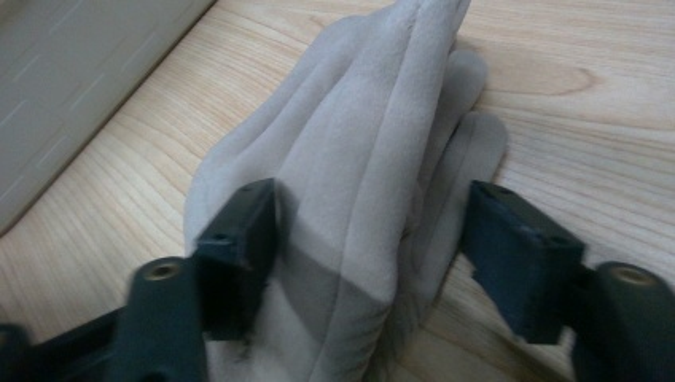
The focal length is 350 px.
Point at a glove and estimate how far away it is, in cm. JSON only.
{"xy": [373, 163], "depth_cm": 7.8}
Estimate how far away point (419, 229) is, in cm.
9.2
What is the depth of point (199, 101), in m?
0.20
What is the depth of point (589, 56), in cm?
11.9
